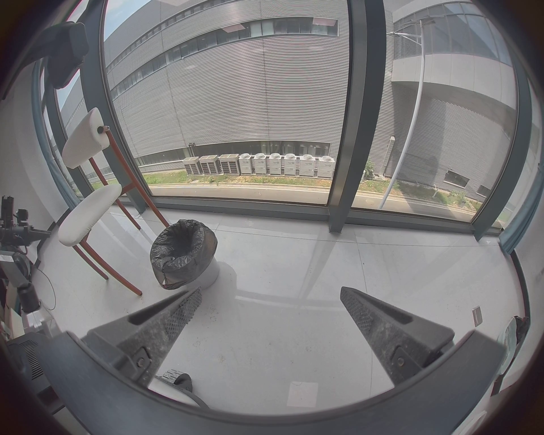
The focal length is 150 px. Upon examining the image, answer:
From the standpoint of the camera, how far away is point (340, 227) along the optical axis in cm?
63.9

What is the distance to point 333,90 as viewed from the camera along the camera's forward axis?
0.395 meters

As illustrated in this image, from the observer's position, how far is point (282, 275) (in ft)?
1.691

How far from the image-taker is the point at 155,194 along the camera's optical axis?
3.398 ft

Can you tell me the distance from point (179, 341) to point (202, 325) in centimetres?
10.7

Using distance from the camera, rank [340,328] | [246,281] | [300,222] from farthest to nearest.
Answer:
[300,222]
[246,281]
[340,328]

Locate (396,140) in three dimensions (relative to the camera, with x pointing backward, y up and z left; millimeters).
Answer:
(-442, 314, -511)

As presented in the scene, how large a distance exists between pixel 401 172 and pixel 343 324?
70.7cm

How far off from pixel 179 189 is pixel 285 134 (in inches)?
32.12

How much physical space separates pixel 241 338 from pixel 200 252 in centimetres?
29.6

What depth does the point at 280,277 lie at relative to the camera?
0.509 metres

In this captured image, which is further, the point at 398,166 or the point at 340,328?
the point at 398,166

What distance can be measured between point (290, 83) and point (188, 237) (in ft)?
2.276

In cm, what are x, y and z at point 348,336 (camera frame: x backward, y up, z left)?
(-34.1, -36.2, -23.8)

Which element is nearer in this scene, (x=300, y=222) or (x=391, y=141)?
(x=391, y=141)

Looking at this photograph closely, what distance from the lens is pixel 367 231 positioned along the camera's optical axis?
661mm

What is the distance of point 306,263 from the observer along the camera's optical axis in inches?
21.62

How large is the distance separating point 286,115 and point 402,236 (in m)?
0.829

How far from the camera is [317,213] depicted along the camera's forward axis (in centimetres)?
78.6

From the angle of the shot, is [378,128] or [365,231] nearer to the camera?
[378,128]

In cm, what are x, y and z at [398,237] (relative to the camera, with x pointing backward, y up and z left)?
(-61.9, -10.4, -67.1)

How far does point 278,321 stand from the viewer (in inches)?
15.57

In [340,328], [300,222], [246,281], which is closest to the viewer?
[340,328]
